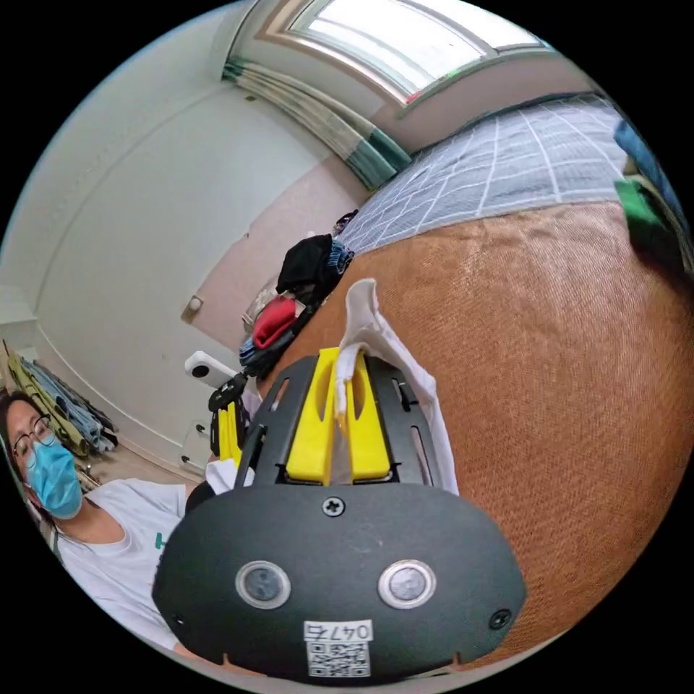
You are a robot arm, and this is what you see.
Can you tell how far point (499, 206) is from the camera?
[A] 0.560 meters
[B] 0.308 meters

B

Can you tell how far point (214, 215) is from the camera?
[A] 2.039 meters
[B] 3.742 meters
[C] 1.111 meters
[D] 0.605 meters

C

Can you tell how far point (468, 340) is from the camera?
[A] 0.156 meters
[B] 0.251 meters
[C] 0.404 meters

B

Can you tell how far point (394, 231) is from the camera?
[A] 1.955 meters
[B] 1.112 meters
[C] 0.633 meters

C

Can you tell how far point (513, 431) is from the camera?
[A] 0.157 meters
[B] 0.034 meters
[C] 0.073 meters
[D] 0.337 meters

A

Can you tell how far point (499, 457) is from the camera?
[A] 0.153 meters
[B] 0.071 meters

A

